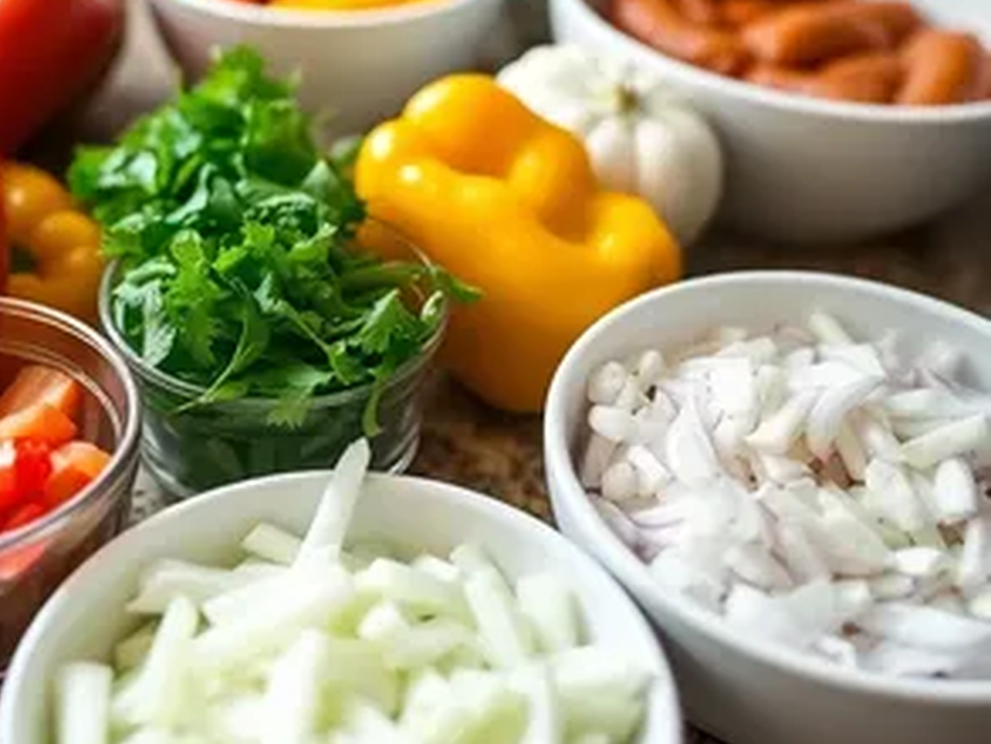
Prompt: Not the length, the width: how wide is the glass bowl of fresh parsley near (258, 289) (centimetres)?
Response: 11.3 centimetres

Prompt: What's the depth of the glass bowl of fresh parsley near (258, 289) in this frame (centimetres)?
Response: 70.6 centimetres

